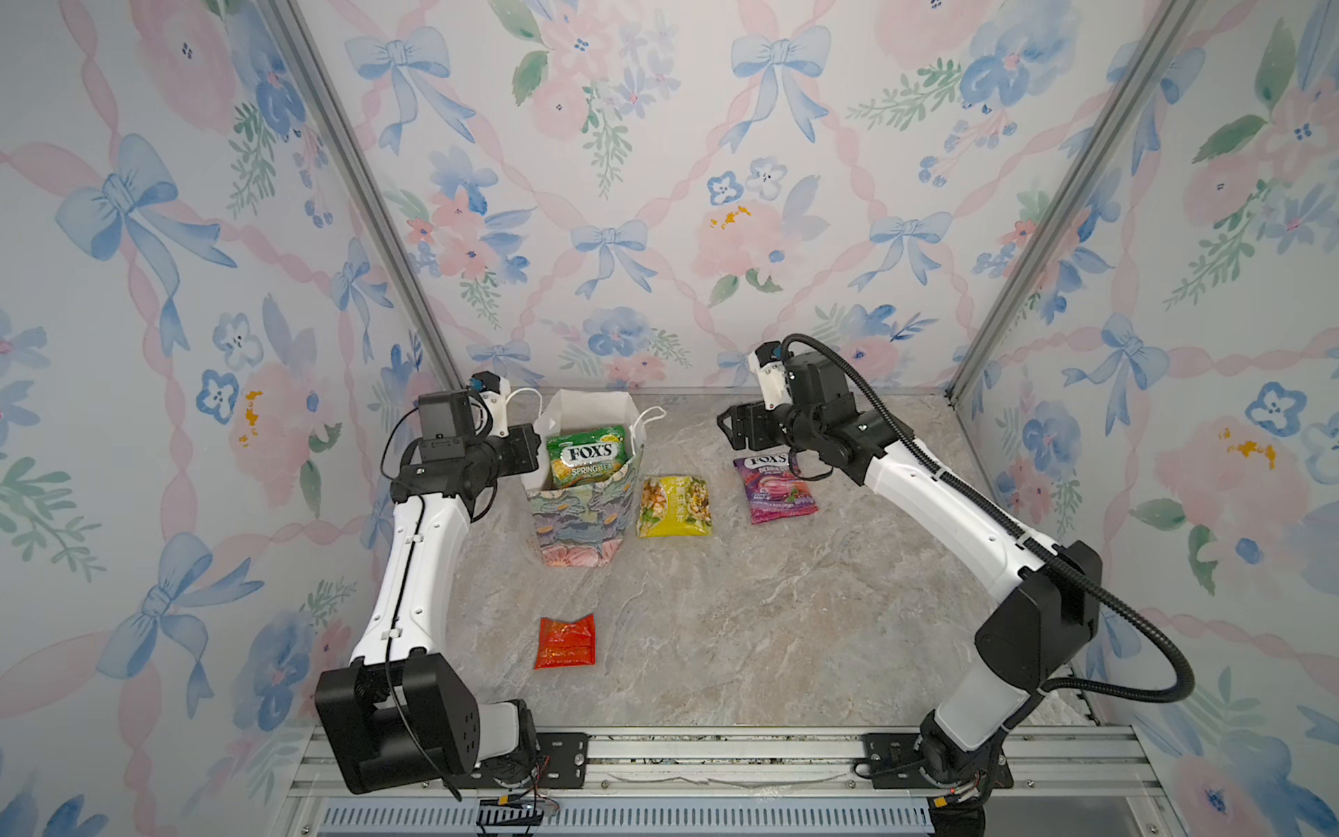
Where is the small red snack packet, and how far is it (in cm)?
(560, 644), 84.7 cm
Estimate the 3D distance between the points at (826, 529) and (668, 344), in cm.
52.5
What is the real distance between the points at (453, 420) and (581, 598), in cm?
43.8
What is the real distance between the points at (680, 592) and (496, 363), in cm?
68.4
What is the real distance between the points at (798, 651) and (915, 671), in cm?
18.7
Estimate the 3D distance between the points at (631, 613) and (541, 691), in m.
0.184
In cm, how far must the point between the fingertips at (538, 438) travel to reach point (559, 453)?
4.4
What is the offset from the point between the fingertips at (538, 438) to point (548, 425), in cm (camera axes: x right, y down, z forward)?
0.4, -2.2, 5.1
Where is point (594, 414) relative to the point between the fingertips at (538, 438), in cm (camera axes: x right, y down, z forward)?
7.4, -4.3, 9.3
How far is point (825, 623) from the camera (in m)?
0.889
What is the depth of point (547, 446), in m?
0.838
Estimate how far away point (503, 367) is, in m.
1.219
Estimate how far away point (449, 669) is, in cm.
42.1
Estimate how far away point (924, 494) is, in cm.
52.8
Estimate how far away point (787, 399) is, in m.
0.744
